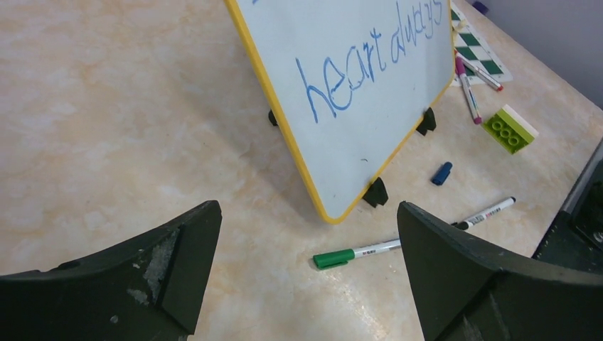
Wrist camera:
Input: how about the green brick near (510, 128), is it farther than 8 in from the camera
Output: yes
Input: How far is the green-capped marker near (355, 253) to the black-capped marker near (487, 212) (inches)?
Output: 7.6
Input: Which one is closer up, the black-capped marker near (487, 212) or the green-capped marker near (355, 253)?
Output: green-capped marker
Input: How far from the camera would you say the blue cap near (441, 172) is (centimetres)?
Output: 39.4
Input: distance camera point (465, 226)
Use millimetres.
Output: 359
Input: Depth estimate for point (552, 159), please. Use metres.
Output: 0.481
